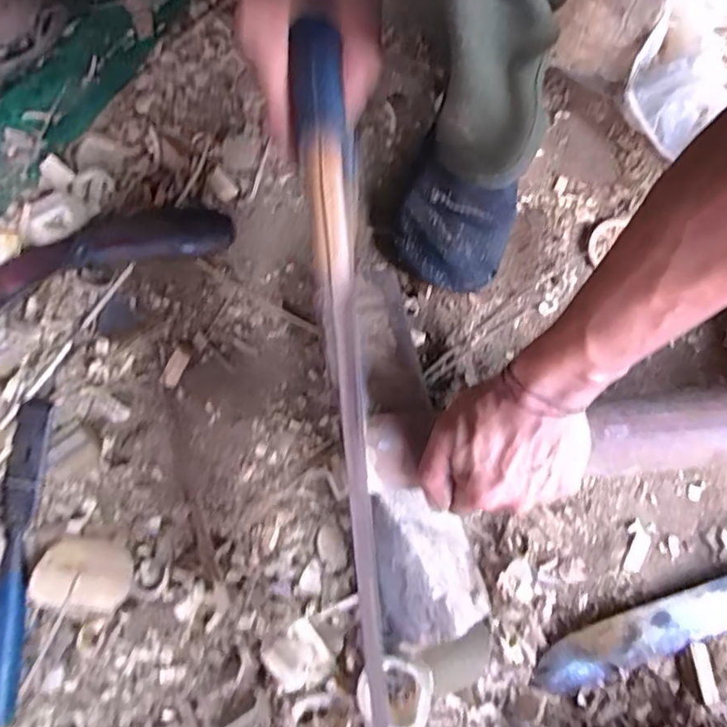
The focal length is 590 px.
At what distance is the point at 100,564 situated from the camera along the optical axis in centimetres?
48.9

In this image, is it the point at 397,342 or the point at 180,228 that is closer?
the point at 397,342

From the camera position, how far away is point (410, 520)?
436 mm

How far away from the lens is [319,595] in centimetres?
47.2

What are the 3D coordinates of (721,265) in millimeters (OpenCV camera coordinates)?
(168, -46, 260)

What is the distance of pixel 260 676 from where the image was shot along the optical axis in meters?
0.474

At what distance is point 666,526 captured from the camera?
45.8 cm

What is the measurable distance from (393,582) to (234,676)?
147 millimetres

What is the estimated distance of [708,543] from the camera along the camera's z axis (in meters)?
0.455

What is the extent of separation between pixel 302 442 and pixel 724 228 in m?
0.351

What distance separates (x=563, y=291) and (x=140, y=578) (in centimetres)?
40.8

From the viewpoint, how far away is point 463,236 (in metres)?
0.475

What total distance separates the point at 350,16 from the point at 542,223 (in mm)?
267

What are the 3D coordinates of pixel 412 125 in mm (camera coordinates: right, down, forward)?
(46, -218, 527)

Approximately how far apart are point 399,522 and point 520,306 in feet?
0.667

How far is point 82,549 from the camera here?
49.1 cm

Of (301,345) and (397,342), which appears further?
(301,345)

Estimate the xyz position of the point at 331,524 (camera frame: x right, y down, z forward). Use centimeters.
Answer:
(-2.4, 12.7, 49.1)

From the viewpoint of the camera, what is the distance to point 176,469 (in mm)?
505

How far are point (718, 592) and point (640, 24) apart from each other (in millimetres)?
452
